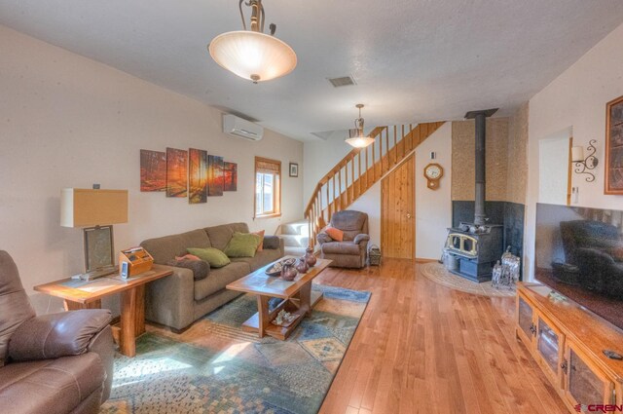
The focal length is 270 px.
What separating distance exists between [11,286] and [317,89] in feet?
10.3

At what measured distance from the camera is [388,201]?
575 cm

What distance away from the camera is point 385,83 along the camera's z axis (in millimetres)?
3109

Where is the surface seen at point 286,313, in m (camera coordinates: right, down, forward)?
(-0.26, 1.12, 2.90)

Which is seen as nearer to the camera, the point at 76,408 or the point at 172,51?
the point at 76,408

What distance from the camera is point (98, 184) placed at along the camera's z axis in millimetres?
2668

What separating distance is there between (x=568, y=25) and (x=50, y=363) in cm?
401

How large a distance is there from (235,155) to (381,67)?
280 centimetres

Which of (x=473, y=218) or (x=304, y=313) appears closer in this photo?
(x=304, y=313)

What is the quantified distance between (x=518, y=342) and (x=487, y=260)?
2.00 metres

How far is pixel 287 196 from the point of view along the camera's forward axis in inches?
253

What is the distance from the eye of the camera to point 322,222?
6.35 m

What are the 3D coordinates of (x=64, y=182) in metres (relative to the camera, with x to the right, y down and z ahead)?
(-2.23, -0.22, 2.47)

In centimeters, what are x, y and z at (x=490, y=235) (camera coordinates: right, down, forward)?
(281, 44, 431)

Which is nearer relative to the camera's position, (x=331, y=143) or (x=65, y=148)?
(x=65, y=148)

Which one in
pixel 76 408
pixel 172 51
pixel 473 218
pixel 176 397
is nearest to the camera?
pixel 76 408

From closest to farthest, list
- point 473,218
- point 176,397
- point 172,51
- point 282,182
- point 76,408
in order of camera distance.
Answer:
1. point 76,408
2. point 176,397
3. point 172,51
4. point 473,218
5. point 282,182

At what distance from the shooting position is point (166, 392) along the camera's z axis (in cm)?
190

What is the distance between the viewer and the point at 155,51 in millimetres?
2436

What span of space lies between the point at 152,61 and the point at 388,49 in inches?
87.2

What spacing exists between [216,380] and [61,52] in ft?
10.1

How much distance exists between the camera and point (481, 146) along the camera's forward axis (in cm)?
447

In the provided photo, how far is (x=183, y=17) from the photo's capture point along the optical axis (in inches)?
76.8
